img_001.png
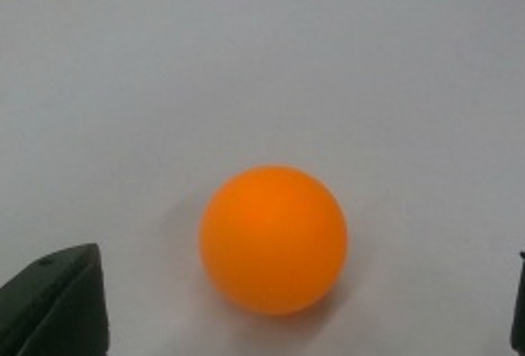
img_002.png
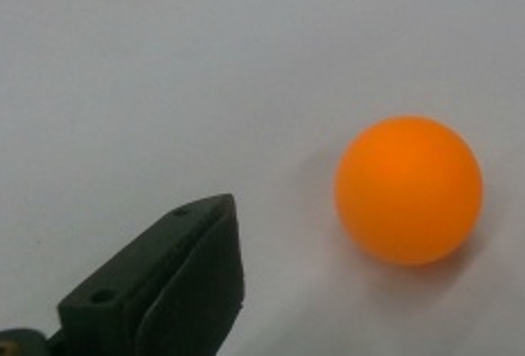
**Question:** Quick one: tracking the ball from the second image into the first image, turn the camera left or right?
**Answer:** left

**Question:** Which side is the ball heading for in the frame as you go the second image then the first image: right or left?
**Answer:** left

